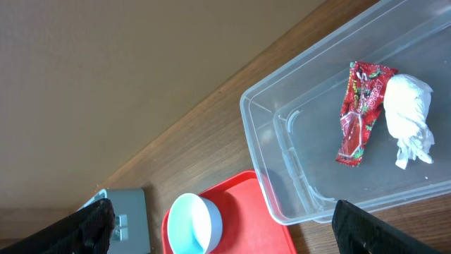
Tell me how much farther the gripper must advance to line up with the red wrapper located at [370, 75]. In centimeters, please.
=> about 23 centimeters
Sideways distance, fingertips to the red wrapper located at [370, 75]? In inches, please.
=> right: 7 inches
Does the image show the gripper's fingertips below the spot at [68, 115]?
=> yes
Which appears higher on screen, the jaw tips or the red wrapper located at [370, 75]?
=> the red wrapper located at [370, 75]
